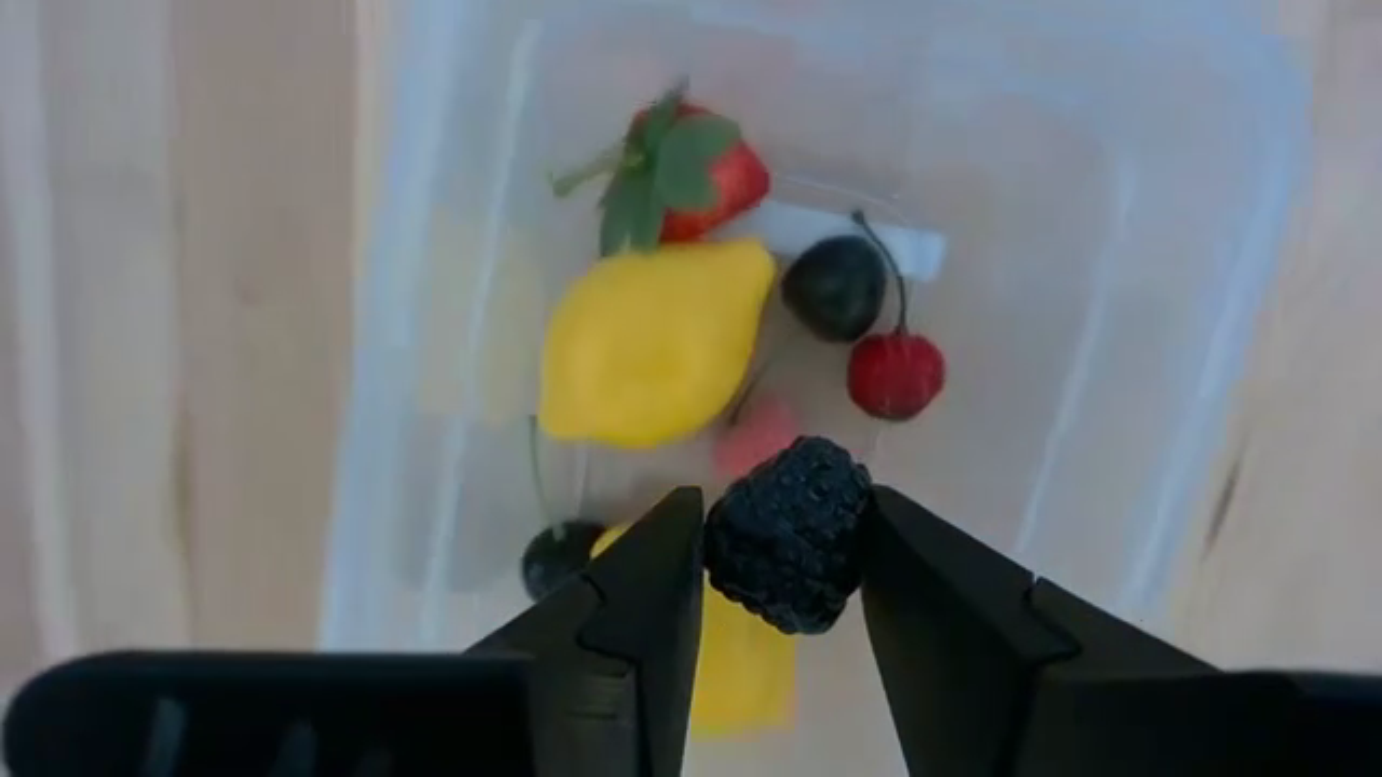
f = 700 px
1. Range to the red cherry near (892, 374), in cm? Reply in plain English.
The red cherry near (892, 374) lies at roughly 16.1 cm from the camera.
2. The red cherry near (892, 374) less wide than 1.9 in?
yes
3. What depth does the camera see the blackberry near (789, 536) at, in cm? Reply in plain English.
The blackberry near (789, 536) appears at a camera distance of 9.6 cm.
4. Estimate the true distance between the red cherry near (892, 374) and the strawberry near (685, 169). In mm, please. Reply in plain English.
The strawberry near (685, 169) lies at a distance from the red cherry near (892, 374) of about 65 mm.
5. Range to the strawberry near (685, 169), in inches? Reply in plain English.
From the viewpoint of this photo, the strawberry near (685, 169) is 5.7 in away.
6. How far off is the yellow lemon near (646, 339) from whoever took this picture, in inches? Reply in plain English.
The yellow lemon near (646, 339) lies at roughly 5.4 in from the camera.
